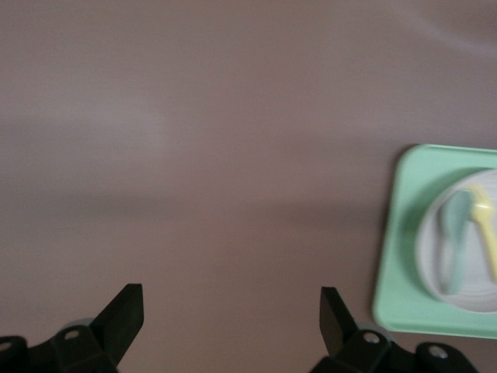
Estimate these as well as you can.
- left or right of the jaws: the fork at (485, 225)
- Right.
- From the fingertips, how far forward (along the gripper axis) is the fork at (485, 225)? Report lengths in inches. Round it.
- 9 in forward.
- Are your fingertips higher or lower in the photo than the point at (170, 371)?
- Higher.
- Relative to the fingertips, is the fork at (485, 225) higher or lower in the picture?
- Higher.
